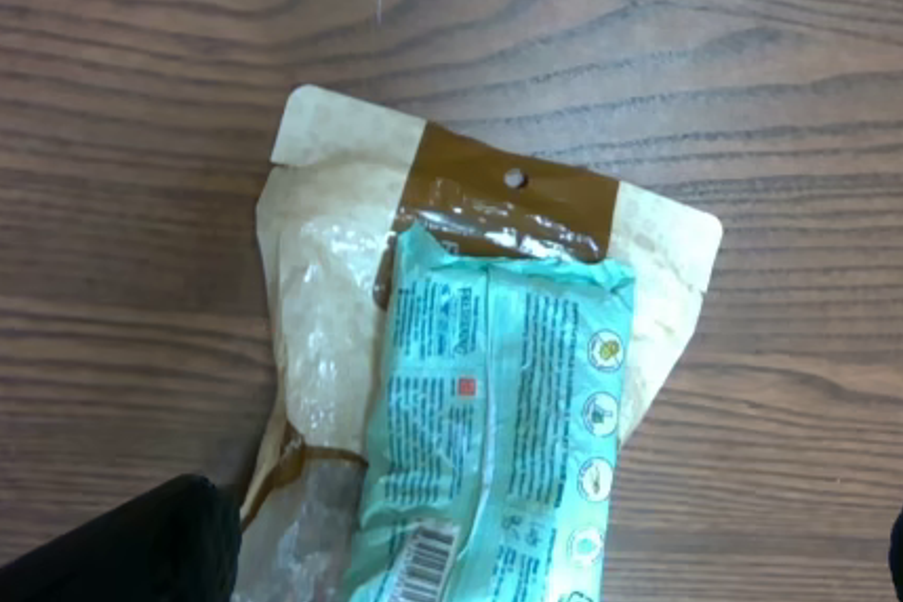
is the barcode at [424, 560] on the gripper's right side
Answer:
no
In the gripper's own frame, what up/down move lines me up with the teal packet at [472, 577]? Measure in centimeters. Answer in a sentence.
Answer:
The gripper should go 9 cm down.
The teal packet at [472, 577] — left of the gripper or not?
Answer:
yes
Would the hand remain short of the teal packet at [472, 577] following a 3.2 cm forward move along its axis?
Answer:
yes
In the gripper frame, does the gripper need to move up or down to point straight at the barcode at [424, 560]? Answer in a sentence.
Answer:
It's down in the gripper's frame.
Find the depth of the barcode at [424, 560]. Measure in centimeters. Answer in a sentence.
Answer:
Its depth is about 20 cm.
